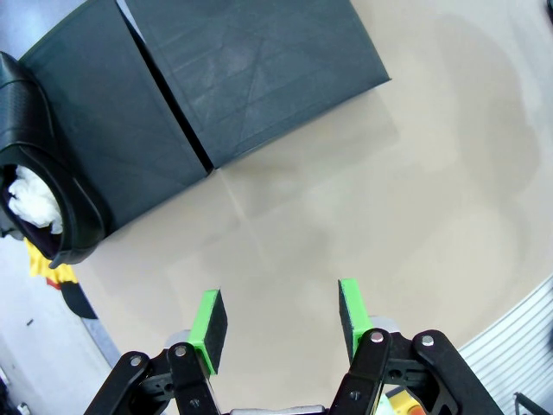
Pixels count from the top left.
depth check: the spot at column 237, row 53 beyond the spot at column 124, row 301? Return JSON. Answer: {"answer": false}
depth check: the stand located at column 260, row 78 beyond the spot at column 29, row 301? Return JSON. Answer: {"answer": false}
depth check: the spot at column 193, row 213 beyond the spot at column 98, row 365? Return JSON. Answer: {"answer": false}
If I'm looking through this camera, how far away is the spot at column 320, row 334 (cm)? Return JSON. Answer: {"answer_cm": 38.8}
Has the spot at column 108, row 306 got more than 28 cm of space between it and the camera? Return JSON. Answer: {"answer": true}
The spot at column 320, row 334 from the stand located at column 260, row 78, distance (cm)? Return JSON. Answer: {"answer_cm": 31.7}
How far does the spot at column 193, row 213 sit from the spot at column 98, row 365 (cm)? Return JSON. Answer: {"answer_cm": 151.9}
